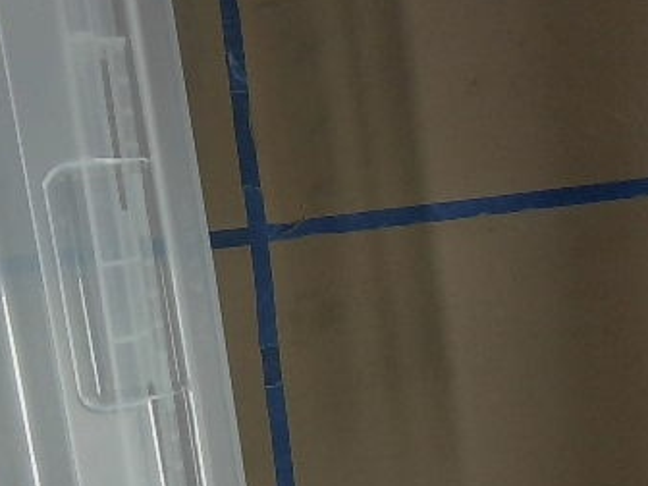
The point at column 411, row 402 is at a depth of 50.2 centimetres.
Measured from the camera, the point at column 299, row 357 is 49.4 centimetres away.
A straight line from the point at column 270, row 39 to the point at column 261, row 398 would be 19.4 centimetres long.
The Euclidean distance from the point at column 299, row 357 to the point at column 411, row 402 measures 6.7 centimetres.
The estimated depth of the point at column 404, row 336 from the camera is 49.9 centimetres.
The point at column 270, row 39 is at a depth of 48.4 centimetres.
